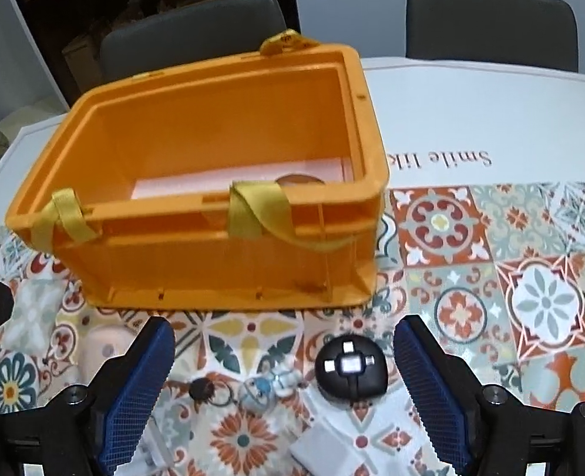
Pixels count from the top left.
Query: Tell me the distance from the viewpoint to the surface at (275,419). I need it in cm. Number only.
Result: 26
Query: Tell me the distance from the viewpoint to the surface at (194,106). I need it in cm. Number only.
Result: 34
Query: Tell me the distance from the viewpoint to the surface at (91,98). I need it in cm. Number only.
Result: 33
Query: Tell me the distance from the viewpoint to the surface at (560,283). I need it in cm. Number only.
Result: 28
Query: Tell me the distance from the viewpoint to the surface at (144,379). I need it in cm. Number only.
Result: 9
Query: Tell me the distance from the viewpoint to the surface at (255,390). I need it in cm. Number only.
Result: 25
